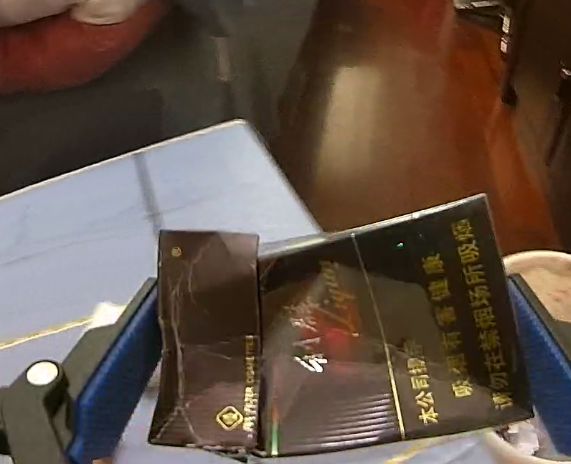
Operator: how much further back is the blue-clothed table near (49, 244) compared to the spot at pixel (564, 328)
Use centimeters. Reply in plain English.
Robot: Behind the spot at pixel (564, 328), at a greater camera distance, sits the blue-clothed table near (49, 244), by 23.7 cm.
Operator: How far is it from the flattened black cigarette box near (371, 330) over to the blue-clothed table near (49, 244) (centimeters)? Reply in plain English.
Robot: Going straight from the flattened black cigarette box near (371, 330) to the blue-clothed table near (49, 244) covers 30.4 cm.
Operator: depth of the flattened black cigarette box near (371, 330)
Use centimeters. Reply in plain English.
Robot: The distance from the camera to the flattened black cigarette box near (371, 330) is 9.5 cm.
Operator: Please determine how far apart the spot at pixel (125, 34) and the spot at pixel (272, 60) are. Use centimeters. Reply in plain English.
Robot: A straight line from the spot at pixel (125, 34) to the spot at pixel (272, 60) would be 53.8 cm long.
